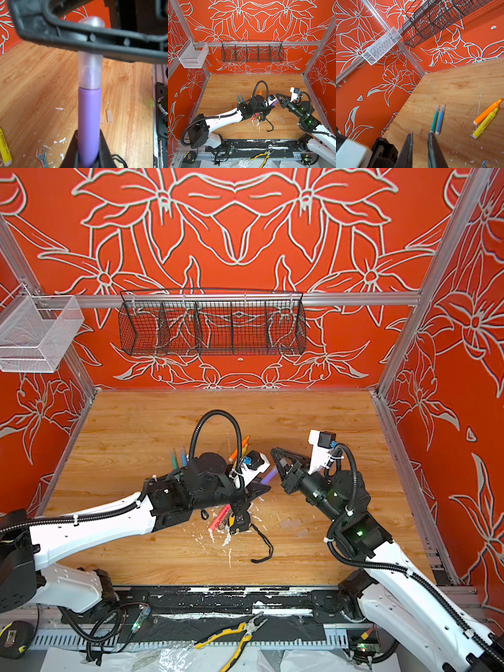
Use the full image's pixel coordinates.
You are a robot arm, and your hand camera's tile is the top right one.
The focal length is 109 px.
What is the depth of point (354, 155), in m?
0.085
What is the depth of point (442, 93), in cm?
61.3
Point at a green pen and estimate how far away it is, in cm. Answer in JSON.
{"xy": [435, 119], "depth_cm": 50.2}
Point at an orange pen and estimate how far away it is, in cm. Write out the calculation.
Pixel: (487, 111)
Endpoints: (474, 124), (498, 102)
Apparent span = sqrt((498 - 474)**2 + (124 - 102)**2) = 33 px
Physical span ~ 10.4 cm
Depth = focal length * physical span / apparent span = 109 * 10.4 / 33 = 34.4 cm
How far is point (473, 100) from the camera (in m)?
0.444
